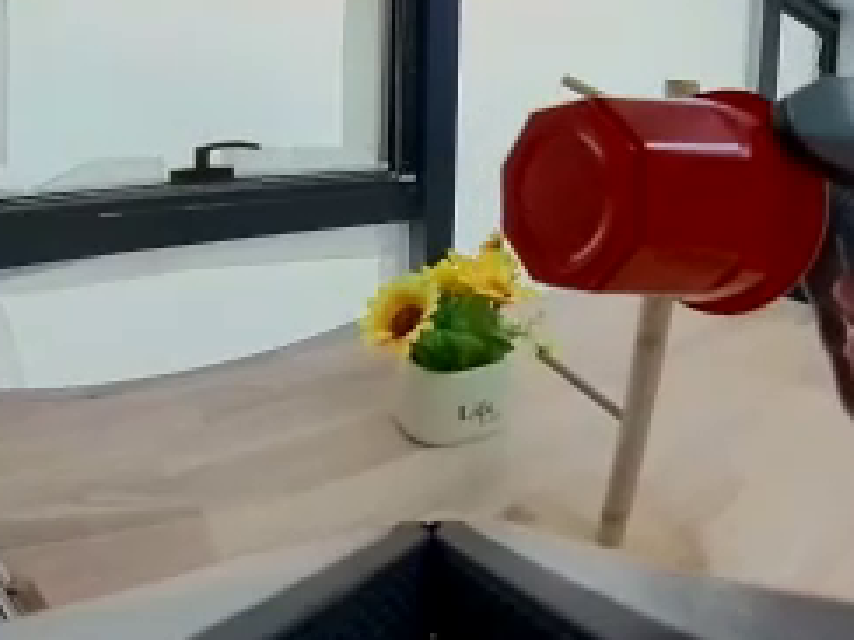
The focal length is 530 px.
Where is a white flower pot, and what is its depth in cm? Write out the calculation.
Pixel: (439, 407)
Endpoints: (396, 405), (504, 398)
Apparent size = √((504 - 396)² + (405 - 398)²) = 108 px
Physical size ≈ 10.6 cm
Depth = focal length · physical size / apparent size = 530 · 10.6 / 108 = 52.0 cm
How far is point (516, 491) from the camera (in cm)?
43.6
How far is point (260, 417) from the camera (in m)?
0.54
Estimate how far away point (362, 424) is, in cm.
53.4
